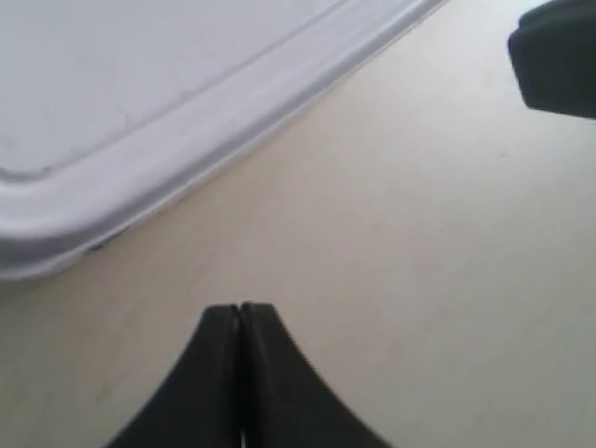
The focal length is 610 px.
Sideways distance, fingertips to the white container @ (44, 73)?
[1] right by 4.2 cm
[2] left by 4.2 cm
2
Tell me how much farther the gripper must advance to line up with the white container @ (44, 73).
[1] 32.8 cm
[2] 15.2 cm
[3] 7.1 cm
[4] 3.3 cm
4
